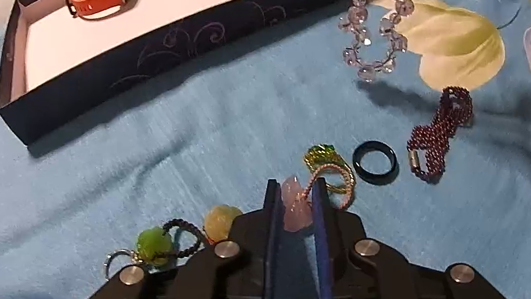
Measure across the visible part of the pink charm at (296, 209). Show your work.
Actual size ≈ 2.4 cm
Edges: (294, 176), (298, 231)
Apparent size = sqrt((298 - 294)^2 + (231 - 176)^2) = 55 px
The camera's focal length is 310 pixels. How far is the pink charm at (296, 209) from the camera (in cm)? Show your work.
Depth = focal length * actual size / apparent size = 310 * 2.4 / 55 = 13.5 cm
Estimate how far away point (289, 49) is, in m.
0.203
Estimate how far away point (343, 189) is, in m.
0.137
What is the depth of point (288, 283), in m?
0.108
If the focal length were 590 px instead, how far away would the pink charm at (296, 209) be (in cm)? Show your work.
Depth = focal length * actual size / apparent size = 590 * 2.4 / 55 = 25.7 cm
